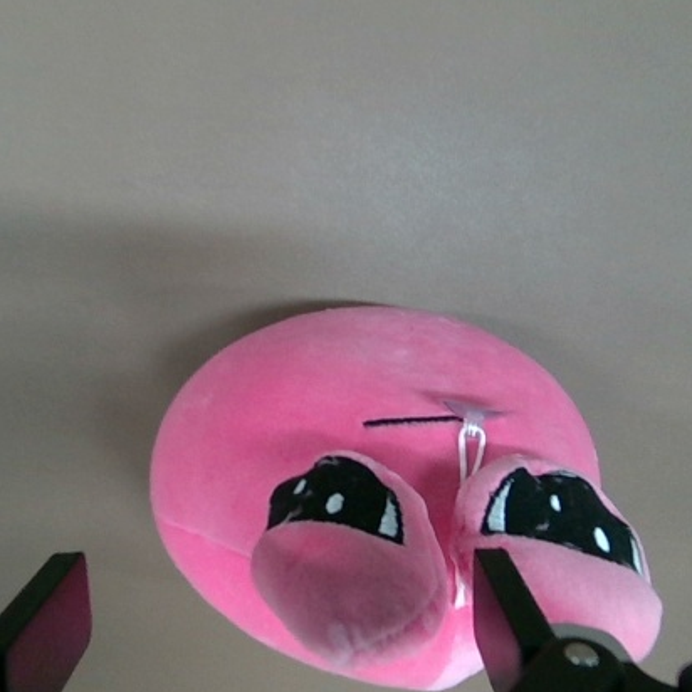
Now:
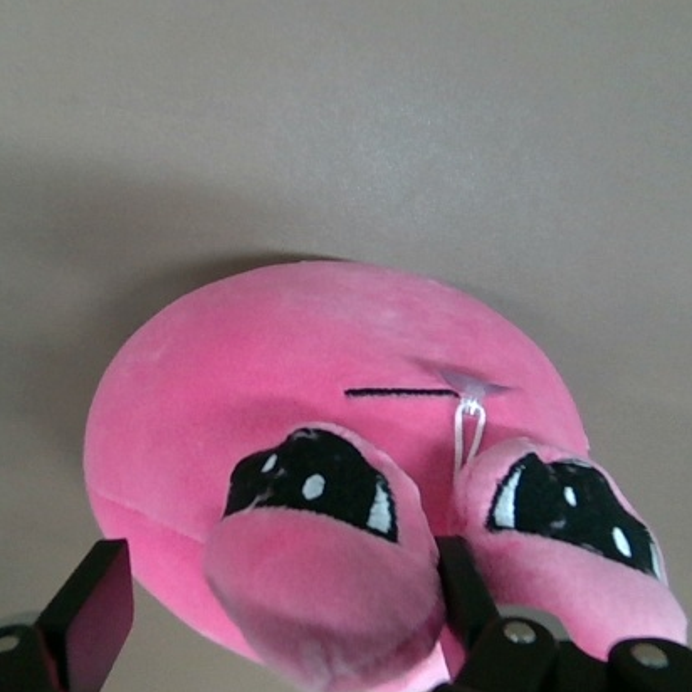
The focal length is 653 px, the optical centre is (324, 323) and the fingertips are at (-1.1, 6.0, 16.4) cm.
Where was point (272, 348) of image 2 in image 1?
[301, 390]
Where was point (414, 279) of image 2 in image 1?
[426, 318]
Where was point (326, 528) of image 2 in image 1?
[345, 535]
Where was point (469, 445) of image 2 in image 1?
[472, 463]
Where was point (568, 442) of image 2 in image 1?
[568, 455]
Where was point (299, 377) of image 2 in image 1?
[324, 413]
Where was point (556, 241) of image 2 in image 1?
[561, 268]
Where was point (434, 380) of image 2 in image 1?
[440, 408]
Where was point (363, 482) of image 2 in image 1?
[376, 498]
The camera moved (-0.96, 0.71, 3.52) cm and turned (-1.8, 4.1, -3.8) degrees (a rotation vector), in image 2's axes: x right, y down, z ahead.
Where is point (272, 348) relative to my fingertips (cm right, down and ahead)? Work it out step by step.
In image 1: (301, 390)
Lens distortion: small, but there's too little parallax to triangulate reliably
Depth ≈ 22.2 cm
Right of the camera = (x - centre x) × depth / focal length = (272 - 324) × 22.2 / 653 = -1.8 cm
Down from the camera = (y - centre y) × depth / focal length = (348 - 323) × 22.2 / 653 = 0.8 cm
From the fingertips = (right, down, depth) - fingertips = (-1.8, 0.8, 22.2) - (-1.1, 6.0, 16.4) = (-0.7, -5.2, 5.8) cm
Between the fingers? no
